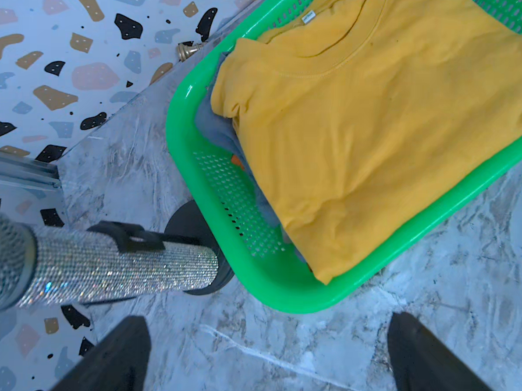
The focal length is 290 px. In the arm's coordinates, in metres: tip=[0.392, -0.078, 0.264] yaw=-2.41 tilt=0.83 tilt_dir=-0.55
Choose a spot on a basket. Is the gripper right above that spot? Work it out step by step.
Basket: at (292, 296)
Where the gripper would land: (330, 288)
Error right in the image ~ -0.032 m
Error up in the image ~ -0.007 m
Image right, in the arm's axes = (cos(yaw), sin(yaw)) = (cos(-2.41), sin(-2.41)) = (-0.744, -0.668)
Image up, in the arm's axes = (-sin(yaw), cos(yaw)) = (0.668, -0.744)
Move = error right * image right + error up * image up = -0.032 * (-0.744, -0.668) + (-0.007) * (0.668, -0.744) = (0.019, 0.027) m
Target = tip + move = (0.392, -0.078) + (0.019, 0.027) = (0.411, -0.051) m
Length of the move = sqrt(0.019**2 + 0.027**2) = 0.033 m
Lined up (within 0.02 m)? 0.033 >= 0.02, so no
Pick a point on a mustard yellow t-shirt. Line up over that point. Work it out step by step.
Mustard yellow t-shirt: at (378, 126)
Where the gripper would land: (330, 288)
Error right in the image ~ 0.051 m
Error up in the image ~ 0.125 m
Image right, in the arm's axes = (cos(yaw), sin(yaw)) = (cos(-2.41), sin(-2.41)) = (-0.744, -0.668)
Image up, in the arm's axes = (-sin(yaw), cos(yaw)) = (0.668, -0.744)
Move = error right * image right + error up * image up = 0.051 * (-0.744, -0.668) + 0.125 * (0.668, -0.744) = (0.046, -0.127) m
Target = tip + move = (0.392, -0.078) + (0.046, -0.127) = (0.438, -0.205) m
Length of the move = sqrt(0.046**2 + (-0.127)**2) = 0.135 m
Already lined up (within 0.02 m)? 0.135 >= 0.02, so no
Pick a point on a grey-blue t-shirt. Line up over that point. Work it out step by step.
Grey-blue t-shirt: at (212, 126)
Where the gripper would land: (330, 288)
Error right in the image ~ -0.111 m
Error up in the image ~ 0.146 m
Image right, in the arm's axes = (cos(yaw), sin(yaw)) = (cos(-2.41), sin(-2.41)) = (-0.744, -0.668)
Image up, in the arm's axes = (-sin(yaw), cos(yaw)) = (0.668, -0.744)
Move = error right * image right + error up * image up = -0.111 * (-0.744, -0.668) + 0.146 * (0.668, -0.744) = (0.180, -0.034) m
Target = tip + move = (0.392, -0.078) + (0.180, -0.034) = (0.572, -0.112) m
Length of the move = sqrt(0.180**2 + (-0.034)**2) = 0.183 m
Already lined up (within 0.02 m)? 0.183 >= 0.02, so no
